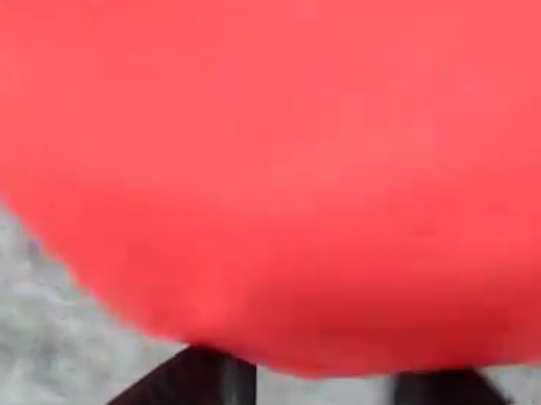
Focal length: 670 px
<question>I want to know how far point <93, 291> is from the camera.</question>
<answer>about 0.127 metres</answer>
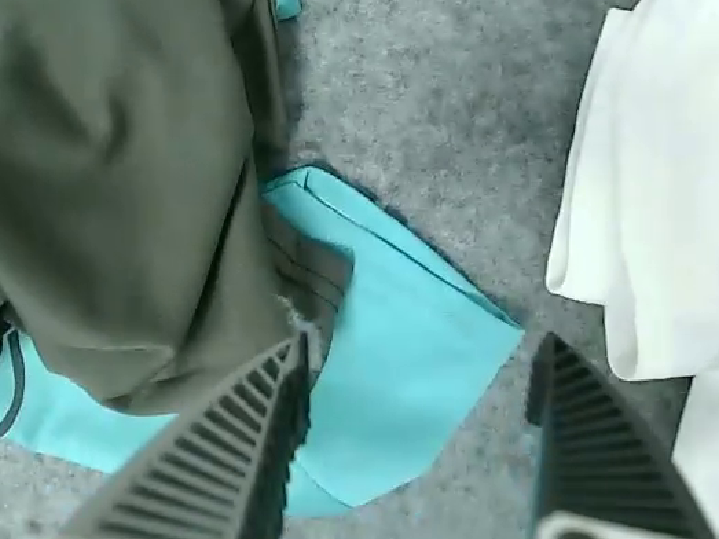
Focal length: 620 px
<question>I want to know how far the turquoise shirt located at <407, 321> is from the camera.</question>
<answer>about 0.239 metres</answer>
